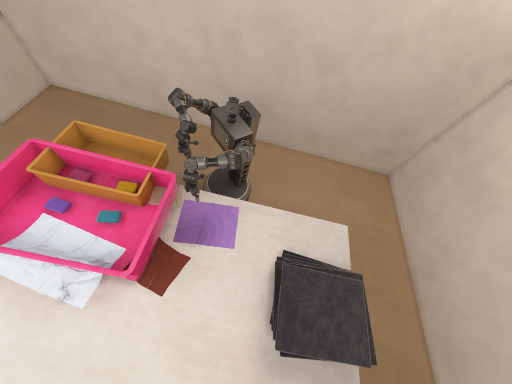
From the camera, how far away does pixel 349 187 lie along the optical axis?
9.970 ft

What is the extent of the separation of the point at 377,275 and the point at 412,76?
219.7 cm

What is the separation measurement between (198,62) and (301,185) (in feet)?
6.466

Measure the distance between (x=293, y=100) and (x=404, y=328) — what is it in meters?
2.832

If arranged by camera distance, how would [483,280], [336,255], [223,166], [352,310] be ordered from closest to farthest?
[223,166] → [352,310] → [336,255] → [483,280]

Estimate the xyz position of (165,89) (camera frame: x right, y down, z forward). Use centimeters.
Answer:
(-119.0, -134.8, 270.0)

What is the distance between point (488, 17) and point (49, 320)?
12.178 feet

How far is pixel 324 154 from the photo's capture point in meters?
3.197

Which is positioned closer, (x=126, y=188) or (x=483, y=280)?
(x=126, y=188)

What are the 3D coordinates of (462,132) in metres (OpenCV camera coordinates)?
(2.334, -0.672, 2.321)

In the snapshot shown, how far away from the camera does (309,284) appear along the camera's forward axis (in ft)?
4.249

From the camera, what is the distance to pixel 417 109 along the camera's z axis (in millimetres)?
2370

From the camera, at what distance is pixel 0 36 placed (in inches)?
89.77

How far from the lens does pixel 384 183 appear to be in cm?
322.1

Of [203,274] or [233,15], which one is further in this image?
[233,15]

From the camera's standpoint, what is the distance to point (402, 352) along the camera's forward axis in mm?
2064

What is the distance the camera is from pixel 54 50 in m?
2.502

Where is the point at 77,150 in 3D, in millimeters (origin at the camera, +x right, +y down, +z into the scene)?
(-1243, -289, 1431)

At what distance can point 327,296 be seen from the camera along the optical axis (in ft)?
4.197

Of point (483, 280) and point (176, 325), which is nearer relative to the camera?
point (176, 325)

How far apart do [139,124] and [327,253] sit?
2.910 m

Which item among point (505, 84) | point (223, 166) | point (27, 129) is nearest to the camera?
point (223, 166)

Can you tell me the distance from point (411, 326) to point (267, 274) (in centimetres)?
195.1
